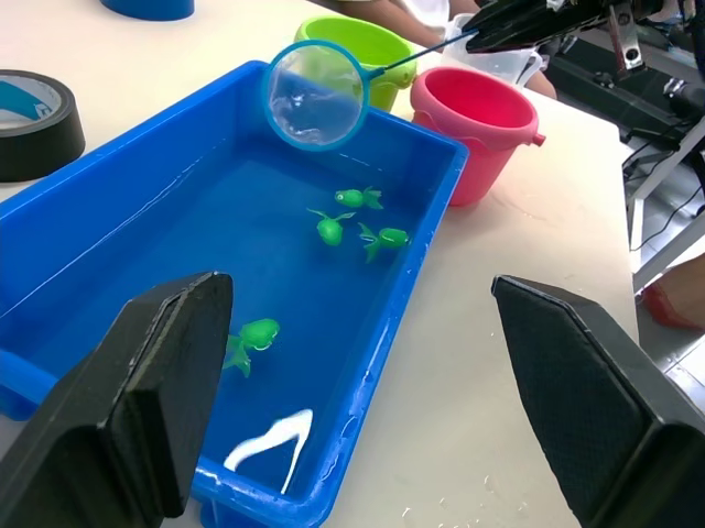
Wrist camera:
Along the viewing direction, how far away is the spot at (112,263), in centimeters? approx. 24.8 centimetres
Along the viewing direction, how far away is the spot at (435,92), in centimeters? approx. 39.4 centimetres
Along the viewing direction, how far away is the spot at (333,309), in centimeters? approx. 26.5 centimetres
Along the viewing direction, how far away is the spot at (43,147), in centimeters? approx. 27.3 centimetres
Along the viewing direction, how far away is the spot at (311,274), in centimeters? approx. 28.2 centimetres
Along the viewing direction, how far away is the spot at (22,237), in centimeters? approx. 20.1 centimetres
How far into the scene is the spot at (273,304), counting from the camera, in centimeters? approx. 25.6 centimetres
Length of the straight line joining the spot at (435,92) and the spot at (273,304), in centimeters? approx. 25.8 centimetres
